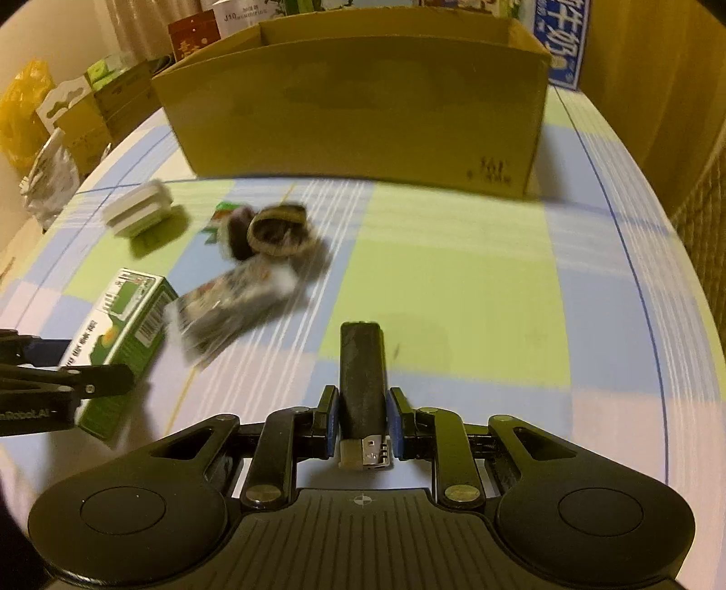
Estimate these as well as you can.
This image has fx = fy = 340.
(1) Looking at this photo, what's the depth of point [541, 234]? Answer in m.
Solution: Maybe 0.234 meters.
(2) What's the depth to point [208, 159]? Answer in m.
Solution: Approximately 0.299 meters.
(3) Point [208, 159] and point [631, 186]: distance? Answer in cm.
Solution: 45.7 centimeters or so.
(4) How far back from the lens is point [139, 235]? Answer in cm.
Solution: Point [139, 235] sits about 28.1 centimeters away.
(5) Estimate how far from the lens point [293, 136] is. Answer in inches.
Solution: It's about 10.2 inches away.
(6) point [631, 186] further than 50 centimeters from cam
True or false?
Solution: False
